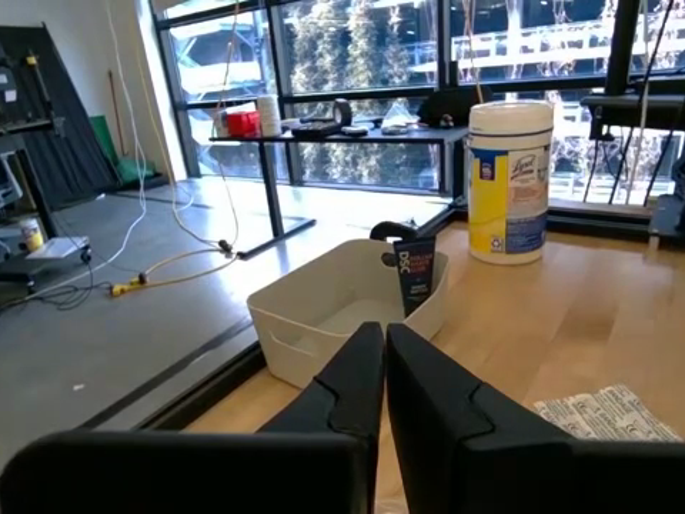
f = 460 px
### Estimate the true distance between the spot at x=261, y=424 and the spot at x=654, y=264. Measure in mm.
544 mm

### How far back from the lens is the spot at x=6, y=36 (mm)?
3878 mm, roughly.

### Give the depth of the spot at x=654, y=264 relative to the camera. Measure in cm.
I'd estimate 61.1 cm.

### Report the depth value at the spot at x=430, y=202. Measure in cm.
Around 354.9 cm.

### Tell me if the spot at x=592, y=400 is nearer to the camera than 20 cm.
Nope.

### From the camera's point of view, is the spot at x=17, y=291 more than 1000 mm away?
Yep.

